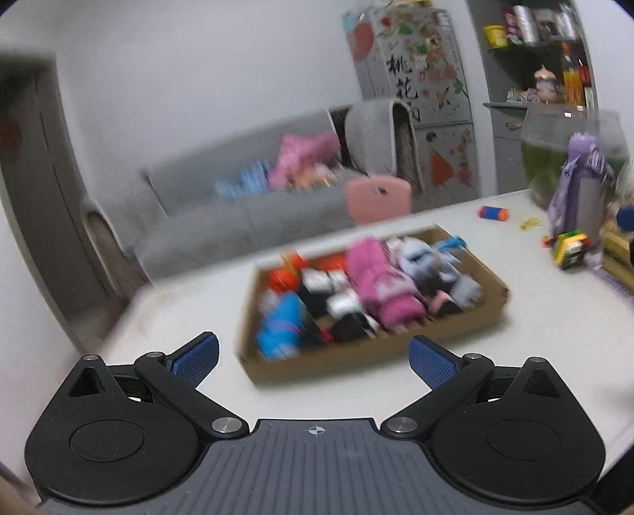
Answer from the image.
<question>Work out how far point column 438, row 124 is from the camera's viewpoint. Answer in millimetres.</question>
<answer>1316 mm</answer>
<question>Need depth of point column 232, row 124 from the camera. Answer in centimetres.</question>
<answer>159.1 cm</answer>
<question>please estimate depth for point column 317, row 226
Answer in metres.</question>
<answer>1.248 m</answer>
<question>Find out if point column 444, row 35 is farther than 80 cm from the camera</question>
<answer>Yes</answer>
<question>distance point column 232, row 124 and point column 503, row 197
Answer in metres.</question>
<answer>1.542 m</answer>
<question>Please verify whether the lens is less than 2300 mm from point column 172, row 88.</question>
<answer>Yes</answer>
